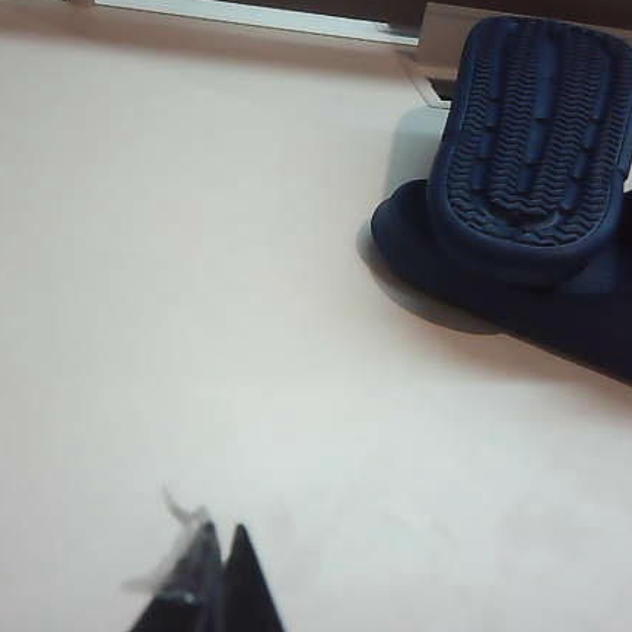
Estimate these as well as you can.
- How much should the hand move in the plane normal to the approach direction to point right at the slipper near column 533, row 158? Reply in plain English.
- Aligning the claw with the slipper near column 533, row 158 in gripper coordinates takes 13.6 cm right and 3.2 cm down.
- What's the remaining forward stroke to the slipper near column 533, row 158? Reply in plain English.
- The forward distance from the fingertips along the tool axis to the slipper near column 533, row 158 is 27.2 cm.
